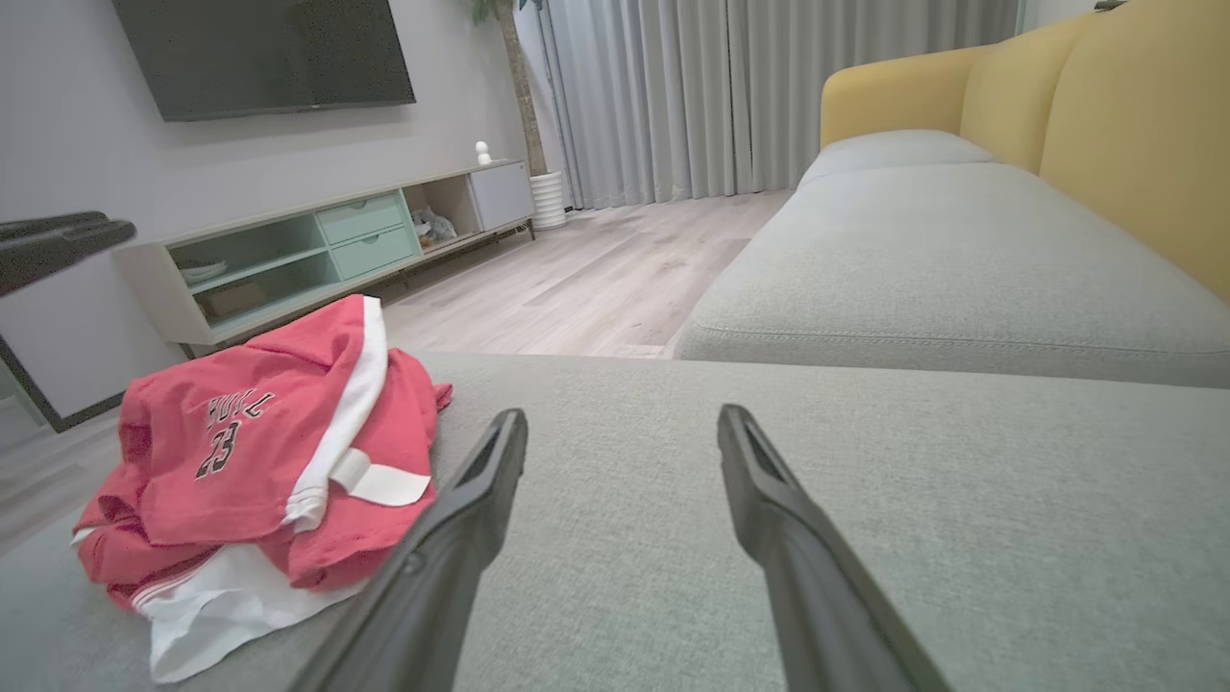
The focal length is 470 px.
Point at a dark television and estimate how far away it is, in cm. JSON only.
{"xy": [236, 56], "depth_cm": 172.1}
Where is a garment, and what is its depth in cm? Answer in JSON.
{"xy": [224, 541], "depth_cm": 23.2}
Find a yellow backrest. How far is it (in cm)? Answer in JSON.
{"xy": [1138, 131], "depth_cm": 68.9}
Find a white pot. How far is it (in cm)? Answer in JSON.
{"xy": [544, 184], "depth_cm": 310.2}
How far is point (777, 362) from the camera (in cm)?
52.2
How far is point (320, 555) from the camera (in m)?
0.21
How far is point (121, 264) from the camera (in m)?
1.58
